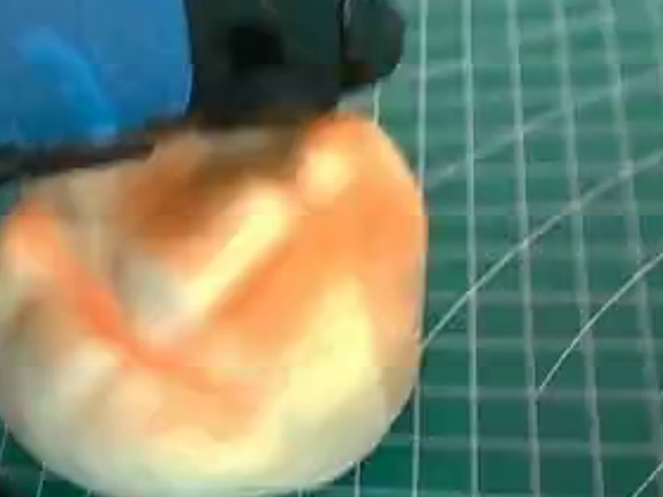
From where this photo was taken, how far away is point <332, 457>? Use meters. Approximately 0.144 m.
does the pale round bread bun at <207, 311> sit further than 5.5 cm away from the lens Yes.
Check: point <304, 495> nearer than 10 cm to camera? No.
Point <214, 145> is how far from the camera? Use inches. Approximately 5.5 in.
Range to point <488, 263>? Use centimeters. Approximately 18.4 cm.
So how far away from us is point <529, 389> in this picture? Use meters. Approximately 0.168 m.
